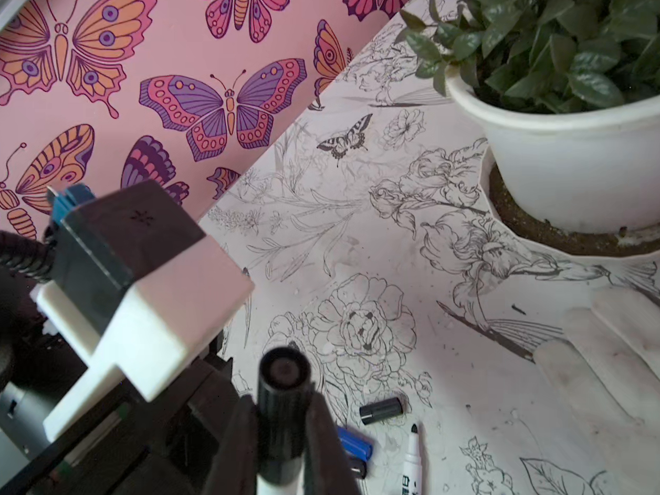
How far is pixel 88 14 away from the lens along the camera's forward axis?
17.09 inches

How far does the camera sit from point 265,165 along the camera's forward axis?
58.5 centimetres

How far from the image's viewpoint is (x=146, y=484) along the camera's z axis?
0.11m

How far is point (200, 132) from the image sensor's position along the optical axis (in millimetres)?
605

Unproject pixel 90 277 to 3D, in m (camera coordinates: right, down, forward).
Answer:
(-0.059, 0.007, 0.080)

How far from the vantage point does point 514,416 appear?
28.6 centimetres

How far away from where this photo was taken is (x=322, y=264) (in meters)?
0.43

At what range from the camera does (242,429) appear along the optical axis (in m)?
0.08

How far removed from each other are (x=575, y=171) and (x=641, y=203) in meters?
0.06

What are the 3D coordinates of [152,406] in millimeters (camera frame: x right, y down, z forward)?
(-67, 55, 129)

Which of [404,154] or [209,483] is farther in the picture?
[404,154]

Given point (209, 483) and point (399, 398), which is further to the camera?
point (399, 398)

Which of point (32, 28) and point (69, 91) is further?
point (69, 91)

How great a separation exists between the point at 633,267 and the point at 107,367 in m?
0.34

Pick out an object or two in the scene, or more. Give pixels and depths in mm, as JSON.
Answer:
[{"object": "black pen cap", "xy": [281, 393], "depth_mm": 81}]

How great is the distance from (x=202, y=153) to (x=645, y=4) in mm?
595

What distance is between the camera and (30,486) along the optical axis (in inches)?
4.02

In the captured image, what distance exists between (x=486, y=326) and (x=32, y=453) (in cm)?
30.8
